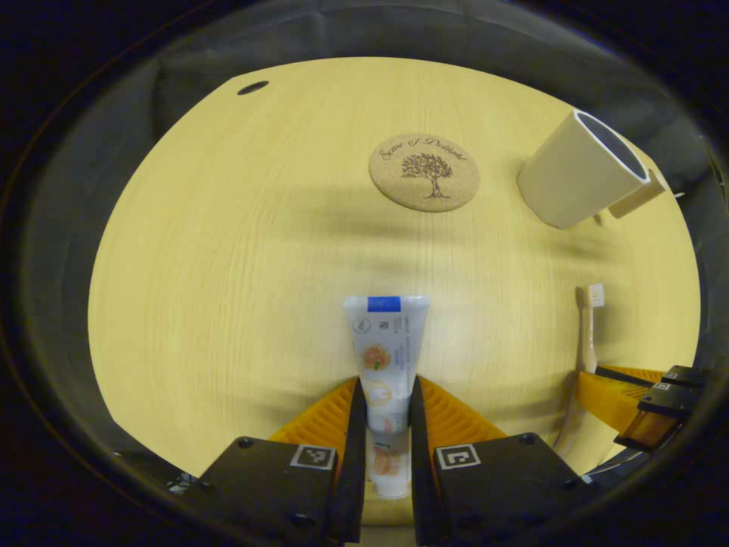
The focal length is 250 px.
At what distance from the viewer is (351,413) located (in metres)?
0.09

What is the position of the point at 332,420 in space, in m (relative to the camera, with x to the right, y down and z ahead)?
(-0.015, 0.072, 0.087)

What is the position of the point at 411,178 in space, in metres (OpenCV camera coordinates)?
(0.037, -0.090, 0.184)

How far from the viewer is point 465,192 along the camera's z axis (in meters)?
0.18

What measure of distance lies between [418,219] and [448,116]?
0.527ft

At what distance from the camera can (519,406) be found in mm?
131

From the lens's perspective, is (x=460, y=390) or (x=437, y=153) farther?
(x=437, y=153)

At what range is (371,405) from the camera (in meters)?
0.11

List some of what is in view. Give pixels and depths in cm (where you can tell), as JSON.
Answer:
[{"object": "worktop", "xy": [228, 251], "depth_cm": 16.9}, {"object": "toothpaste", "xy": [385, 358]}]

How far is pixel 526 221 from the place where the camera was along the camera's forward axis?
0.18 meters

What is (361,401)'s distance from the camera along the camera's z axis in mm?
105

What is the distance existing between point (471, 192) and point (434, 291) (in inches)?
4.04

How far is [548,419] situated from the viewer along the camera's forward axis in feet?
0.41

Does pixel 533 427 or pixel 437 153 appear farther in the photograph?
pixel 437 153

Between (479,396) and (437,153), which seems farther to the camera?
(437,153)

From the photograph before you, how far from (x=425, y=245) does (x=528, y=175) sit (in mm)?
125

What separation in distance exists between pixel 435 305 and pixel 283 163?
0.597ft

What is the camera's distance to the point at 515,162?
190 mm
